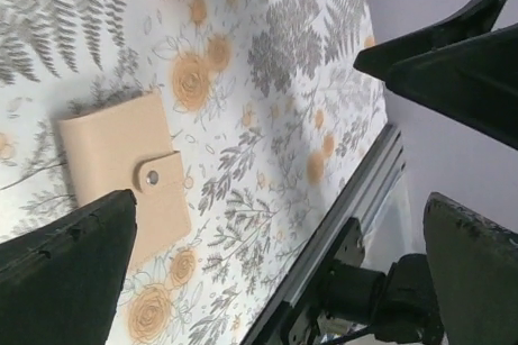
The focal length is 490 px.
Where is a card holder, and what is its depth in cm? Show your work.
Pixel: (118, 144)
Opposite edges: (107, 108), (152, 255)
Size in pixels = √((152 - 107)² + (255 - 108)²) = 154 px
Physical size ≈ 10.2 cm
Distance from the camera = focal length · physical size / size in pixels = 490 · 10.2 / 154 = 32.5 cm
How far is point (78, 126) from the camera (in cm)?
27.8
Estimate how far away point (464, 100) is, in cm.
23.8
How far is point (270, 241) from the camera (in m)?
0.475
